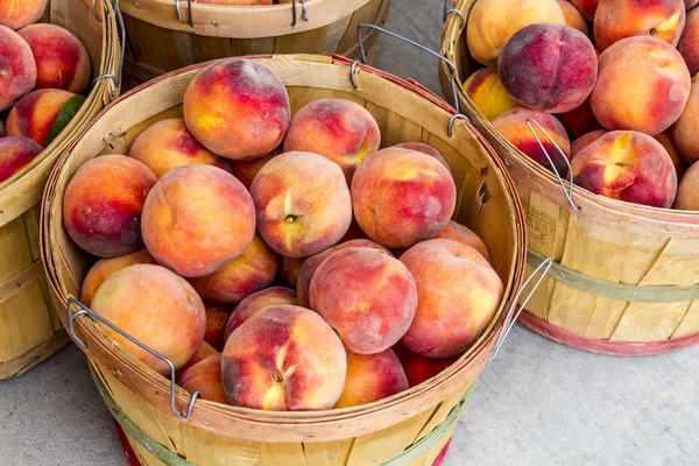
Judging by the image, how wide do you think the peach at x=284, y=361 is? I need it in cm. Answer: Best guess: 8.1 cm.
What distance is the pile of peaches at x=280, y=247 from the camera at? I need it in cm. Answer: It's about 83.8 cm away.
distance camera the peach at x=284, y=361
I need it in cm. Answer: Roughly 71.4 cm.
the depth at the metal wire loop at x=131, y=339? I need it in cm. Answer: About 70.2 cm.
